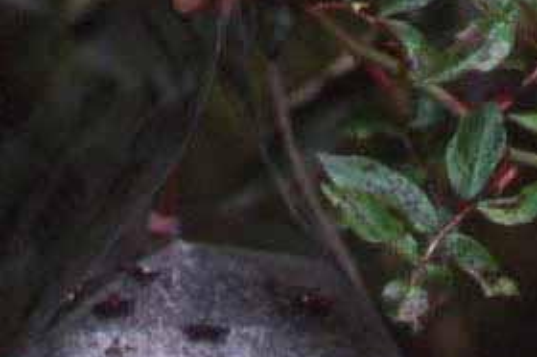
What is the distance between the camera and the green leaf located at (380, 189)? 651 millimetres
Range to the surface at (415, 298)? 642 millimetres
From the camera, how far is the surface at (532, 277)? 796 millimetres
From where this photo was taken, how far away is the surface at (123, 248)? 711 millimetres
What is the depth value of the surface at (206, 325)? 715 millimetres
